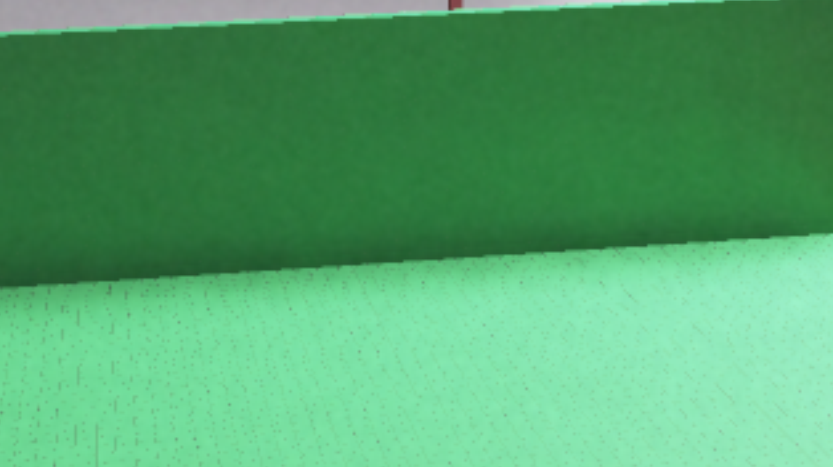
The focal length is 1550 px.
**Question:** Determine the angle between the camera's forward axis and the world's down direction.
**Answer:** approximately 73 degrees

